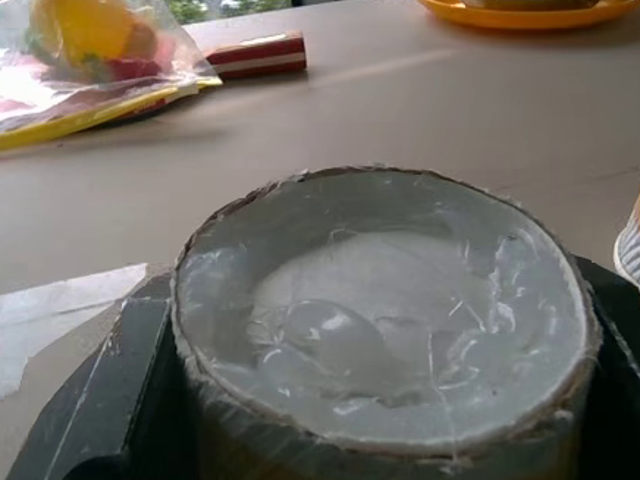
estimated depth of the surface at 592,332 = 7 centimeters.
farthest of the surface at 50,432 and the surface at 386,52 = The surface at 386,52.
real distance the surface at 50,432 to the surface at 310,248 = 4 centimeters.
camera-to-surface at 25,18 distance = 39 centimeters.
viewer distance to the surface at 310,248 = 8 centimeters.
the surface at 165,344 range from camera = 7 centimeters.
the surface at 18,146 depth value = 36 centimeters.
